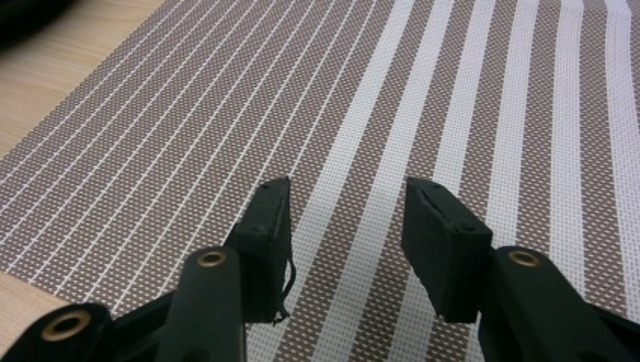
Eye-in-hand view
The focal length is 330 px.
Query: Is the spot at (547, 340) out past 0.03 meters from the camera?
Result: Yes
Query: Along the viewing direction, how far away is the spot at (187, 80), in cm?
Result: 17.9 centimeters
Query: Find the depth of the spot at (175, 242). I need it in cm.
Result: 13.0 centimeters
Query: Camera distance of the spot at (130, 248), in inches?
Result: 5.1 inches
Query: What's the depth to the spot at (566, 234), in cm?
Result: 12.1 centimeters
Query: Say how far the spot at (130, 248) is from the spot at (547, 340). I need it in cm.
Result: 13.6 centimeters
